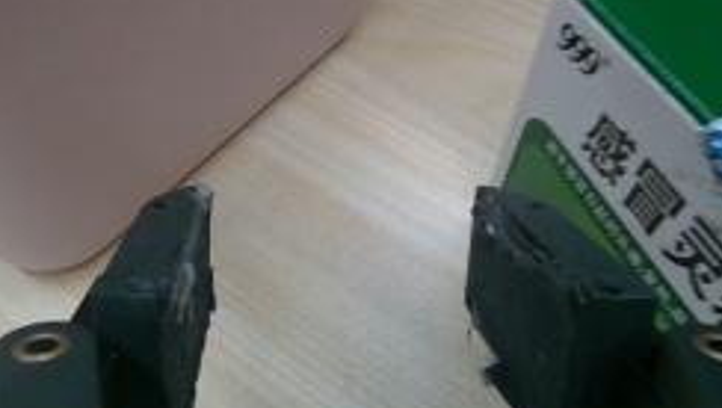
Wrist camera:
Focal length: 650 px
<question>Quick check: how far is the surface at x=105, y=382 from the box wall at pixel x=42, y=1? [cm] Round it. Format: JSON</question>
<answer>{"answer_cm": 6}</answer>
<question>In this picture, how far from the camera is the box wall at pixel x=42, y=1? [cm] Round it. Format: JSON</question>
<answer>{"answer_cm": 9}</answer>
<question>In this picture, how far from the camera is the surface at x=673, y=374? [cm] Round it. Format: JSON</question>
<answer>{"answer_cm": 7}</answer>
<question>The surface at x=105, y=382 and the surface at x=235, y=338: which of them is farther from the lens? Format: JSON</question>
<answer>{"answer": "surface at x=235, y=338"}</answer>
